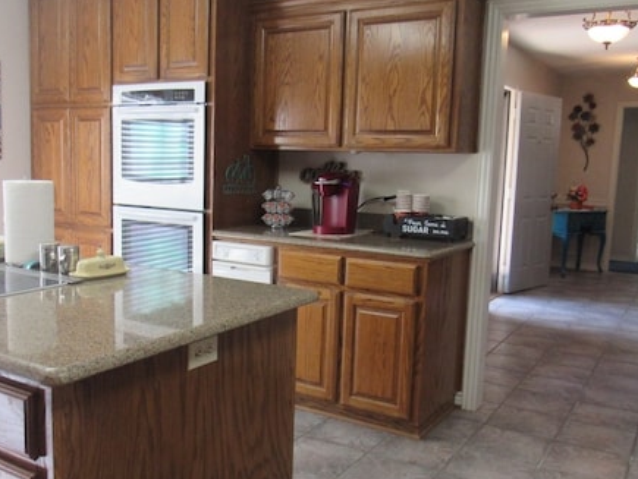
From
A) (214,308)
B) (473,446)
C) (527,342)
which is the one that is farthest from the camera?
(527,342)

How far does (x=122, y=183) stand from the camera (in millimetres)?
3803

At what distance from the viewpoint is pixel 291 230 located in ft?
12.1

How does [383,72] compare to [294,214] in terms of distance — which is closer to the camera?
[383,72]

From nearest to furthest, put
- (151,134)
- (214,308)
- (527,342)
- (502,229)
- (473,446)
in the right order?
(214,308), (473,446), (151,134), (527,342), (502,229)

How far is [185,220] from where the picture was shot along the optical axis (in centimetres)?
361

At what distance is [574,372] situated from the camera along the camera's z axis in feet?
14.2

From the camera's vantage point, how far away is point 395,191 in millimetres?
3757

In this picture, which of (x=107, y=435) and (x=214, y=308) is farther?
(x=214, y=308)

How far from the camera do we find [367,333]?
3206 mm

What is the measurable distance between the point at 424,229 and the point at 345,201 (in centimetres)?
42

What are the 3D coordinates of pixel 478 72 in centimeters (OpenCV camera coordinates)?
(78, -82, 338)

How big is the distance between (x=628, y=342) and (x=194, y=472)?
170 inches

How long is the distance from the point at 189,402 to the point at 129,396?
213mm

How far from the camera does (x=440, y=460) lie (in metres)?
2.96

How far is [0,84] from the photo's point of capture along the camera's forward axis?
400 cm

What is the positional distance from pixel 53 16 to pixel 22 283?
267 centimetres

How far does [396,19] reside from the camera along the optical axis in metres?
3.28

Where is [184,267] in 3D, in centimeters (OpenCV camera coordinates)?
(-75, 16, 367)

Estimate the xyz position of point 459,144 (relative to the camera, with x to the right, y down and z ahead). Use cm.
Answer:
(67, -45, 326)

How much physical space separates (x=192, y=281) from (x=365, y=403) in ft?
4.82

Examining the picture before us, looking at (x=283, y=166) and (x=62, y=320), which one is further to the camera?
(x=283, y=166)

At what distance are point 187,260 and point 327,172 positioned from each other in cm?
91
